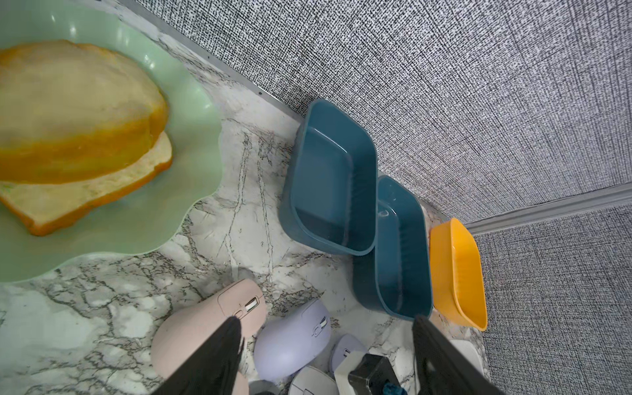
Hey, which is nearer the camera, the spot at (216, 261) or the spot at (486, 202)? spot at (216, 261)
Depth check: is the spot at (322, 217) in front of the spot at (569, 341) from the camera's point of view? Yes
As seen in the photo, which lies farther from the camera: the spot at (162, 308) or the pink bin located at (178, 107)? Not in frame
